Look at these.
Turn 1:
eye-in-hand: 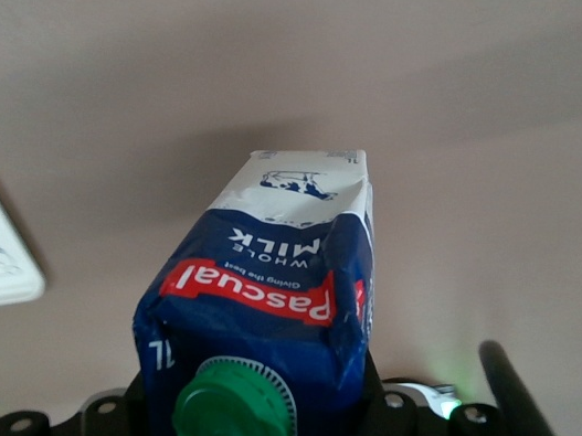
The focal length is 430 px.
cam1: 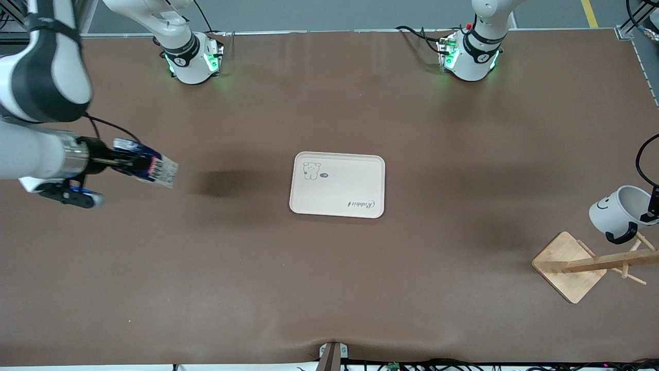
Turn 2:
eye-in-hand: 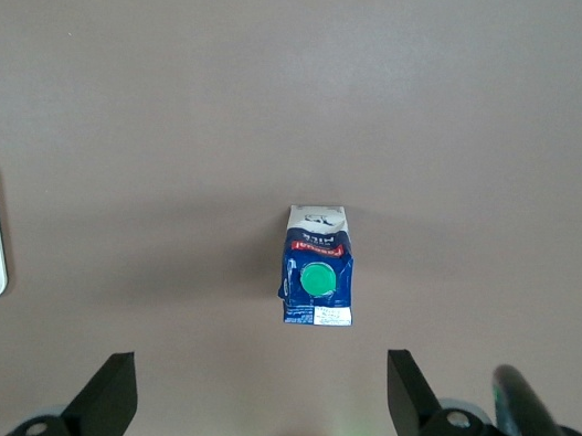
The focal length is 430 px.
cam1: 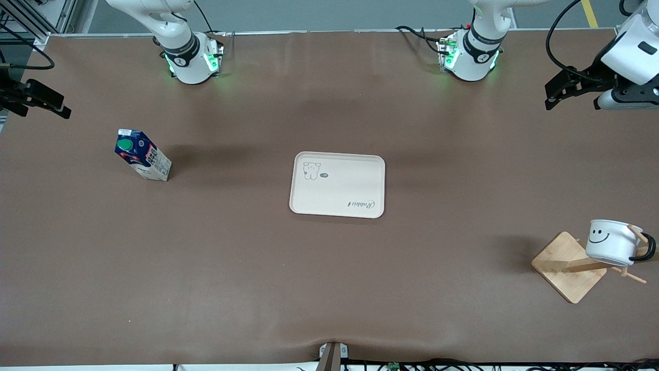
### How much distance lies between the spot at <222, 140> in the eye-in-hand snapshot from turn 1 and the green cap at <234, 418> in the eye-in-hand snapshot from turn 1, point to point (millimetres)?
approx. 377mm

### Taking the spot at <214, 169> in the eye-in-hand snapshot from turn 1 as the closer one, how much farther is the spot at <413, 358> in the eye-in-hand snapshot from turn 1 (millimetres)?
approx. 152mm

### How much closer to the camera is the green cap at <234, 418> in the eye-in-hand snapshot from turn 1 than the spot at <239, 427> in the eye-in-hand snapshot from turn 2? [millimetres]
585mm

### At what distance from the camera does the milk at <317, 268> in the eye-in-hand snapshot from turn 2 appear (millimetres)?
approx. 435mm

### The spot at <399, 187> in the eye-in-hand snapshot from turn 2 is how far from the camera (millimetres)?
approx. 591mm

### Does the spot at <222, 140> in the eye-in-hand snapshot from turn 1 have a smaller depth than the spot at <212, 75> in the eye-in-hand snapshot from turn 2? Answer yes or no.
yes

